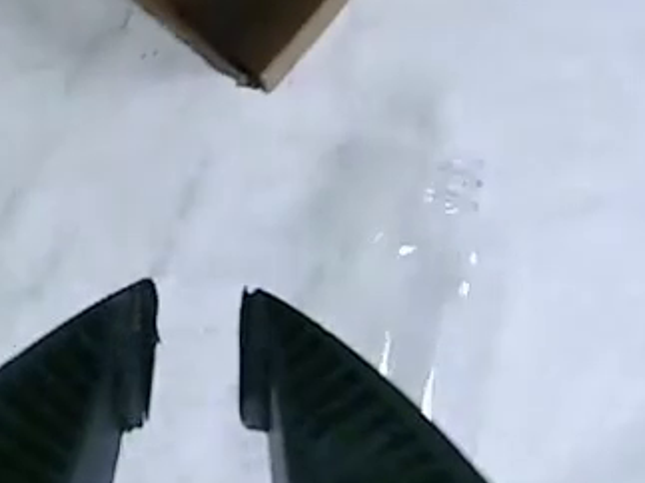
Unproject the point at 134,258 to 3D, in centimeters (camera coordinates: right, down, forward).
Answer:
(-5.2, 0.5, 24.6)

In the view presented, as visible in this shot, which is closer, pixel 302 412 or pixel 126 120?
pixel 302 412

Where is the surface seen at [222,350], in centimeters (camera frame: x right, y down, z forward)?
(-2.9, 3.1, 25.8)

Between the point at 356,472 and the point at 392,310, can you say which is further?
the point at 392,310

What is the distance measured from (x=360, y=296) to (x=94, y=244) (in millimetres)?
77

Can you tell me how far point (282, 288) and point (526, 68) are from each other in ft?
0.292

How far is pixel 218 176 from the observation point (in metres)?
0.243

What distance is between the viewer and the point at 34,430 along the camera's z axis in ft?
0.338

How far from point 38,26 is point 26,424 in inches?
5.84

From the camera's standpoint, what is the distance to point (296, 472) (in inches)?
4.04

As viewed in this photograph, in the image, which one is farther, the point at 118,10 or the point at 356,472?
the point at 118,10

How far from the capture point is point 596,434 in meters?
0.283

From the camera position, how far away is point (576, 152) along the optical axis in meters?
0.257

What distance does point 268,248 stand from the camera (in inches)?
9.91

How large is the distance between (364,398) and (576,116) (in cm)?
16.1

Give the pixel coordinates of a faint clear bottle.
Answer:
(430,262)

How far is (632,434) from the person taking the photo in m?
0.285

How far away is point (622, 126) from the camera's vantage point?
257mm
